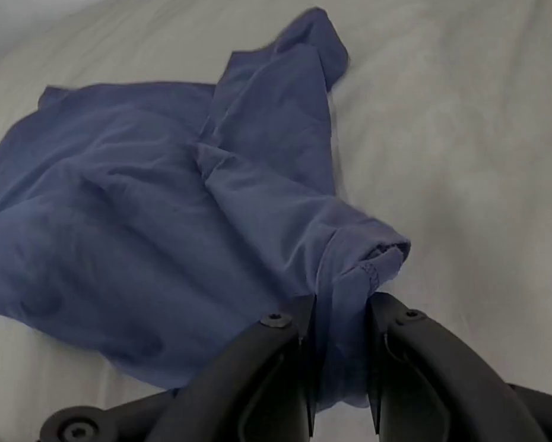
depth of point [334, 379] 10.8 centimetres.
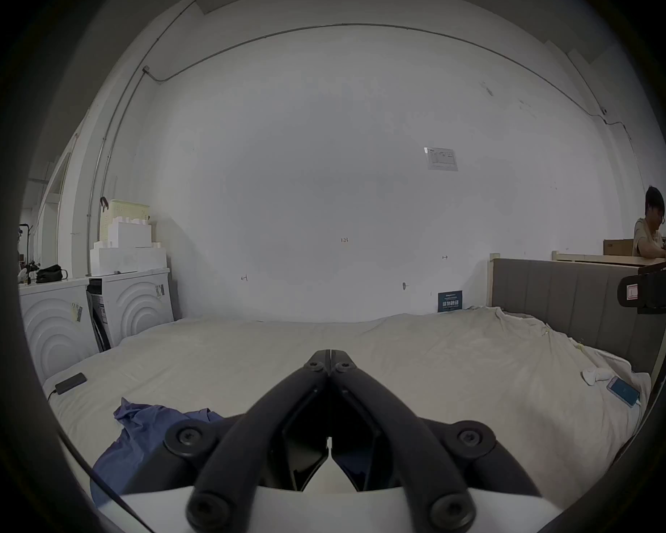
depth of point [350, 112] 111.4 centimetres.
